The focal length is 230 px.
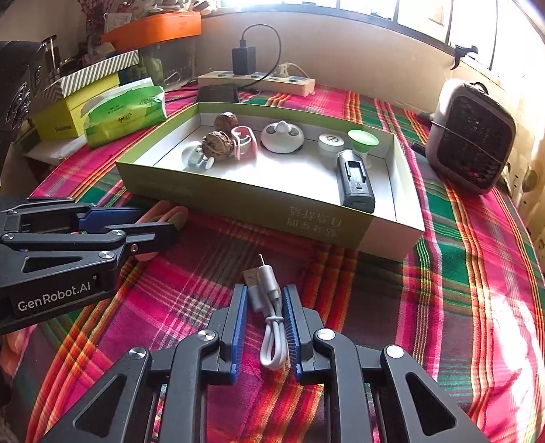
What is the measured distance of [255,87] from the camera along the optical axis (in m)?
0.400

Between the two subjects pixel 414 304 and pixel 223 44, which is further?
pixel 223 44

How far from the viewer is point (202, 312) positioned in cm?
11.6

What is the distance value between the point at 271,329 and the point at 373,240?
0.274 ft

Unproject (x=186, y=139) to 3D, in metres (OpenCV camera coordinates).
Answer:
(-0.101, -0.099, 0.245)

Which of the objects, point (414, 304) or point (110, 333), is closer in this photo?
point (110, 333)

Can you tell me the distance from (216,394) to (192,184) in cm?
13.0

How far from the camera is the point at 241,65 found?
39.8 centimetres

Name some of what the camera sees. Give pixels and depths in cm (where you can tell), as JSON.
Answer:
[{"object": "short white USB cable", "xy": [269, 312]}, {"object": "box", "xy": [249, 205], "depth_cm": 14.6}]

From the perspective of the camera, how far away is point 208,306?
0.392 feet

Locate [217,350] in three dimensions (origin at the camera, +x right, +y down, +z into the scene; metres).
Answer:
(-0.019, 0.046, 0.070)

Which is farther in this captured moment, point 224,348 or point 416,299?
point 416,299

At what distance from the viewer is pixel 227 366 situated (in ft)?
0.209

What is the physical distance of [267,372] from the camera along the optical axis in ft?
0.316

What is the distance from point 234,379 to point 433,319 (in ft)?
0.431

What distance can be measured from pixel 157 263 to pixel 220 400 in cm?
9.5

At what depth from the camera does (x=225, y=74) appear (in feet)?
1.410

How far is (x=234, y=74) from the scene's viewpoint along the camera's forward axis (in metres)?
0.422
